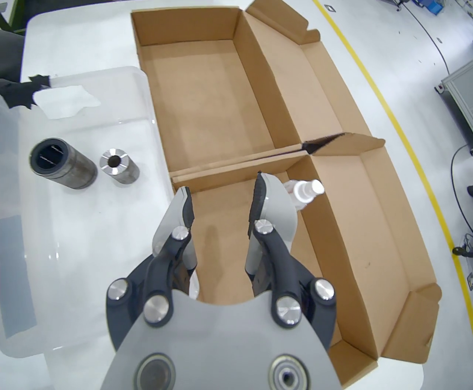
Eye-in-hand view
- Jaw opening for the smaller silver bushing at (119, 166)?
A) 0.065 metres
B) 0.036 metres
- B) 0.036 metres
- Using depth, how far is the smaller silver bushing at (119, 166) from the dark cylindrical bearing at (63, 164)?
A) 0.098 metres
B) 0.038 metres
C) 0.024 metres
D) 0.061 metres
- D) 0.061 metres
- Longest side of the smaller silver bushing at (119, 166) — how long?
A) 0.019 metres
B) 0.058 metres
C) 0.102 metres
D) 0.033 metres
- B) 0.058 metres
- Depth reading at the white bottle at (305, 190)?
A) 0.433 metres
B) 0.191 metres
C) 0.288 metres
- B) 0.191 metres
